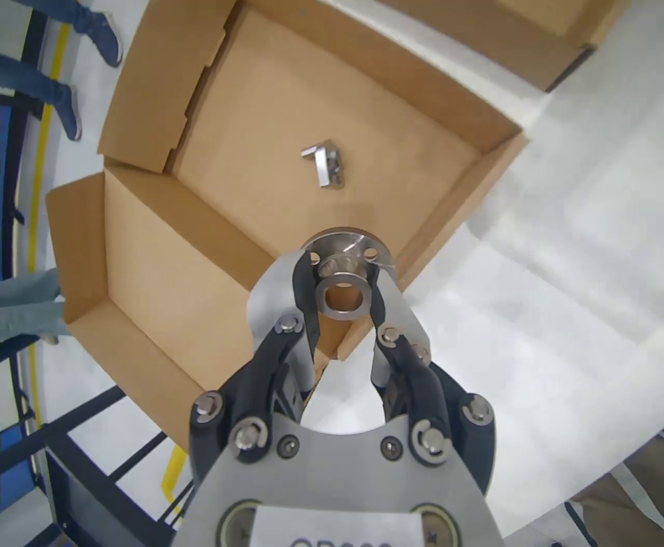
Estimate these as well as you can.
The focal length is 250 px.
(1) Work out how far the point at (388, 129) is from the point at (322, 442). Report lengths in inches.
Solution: That's roughly 9.5 inches.
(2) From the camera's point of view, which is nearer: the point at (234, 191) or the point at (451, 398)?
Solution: the point at (451, 398)
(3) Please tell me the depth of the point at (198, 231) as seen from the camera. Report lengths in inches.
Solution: 9.8 inches, roughly.
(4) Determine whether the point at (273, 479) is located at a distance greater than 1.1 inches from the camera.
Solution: Yes
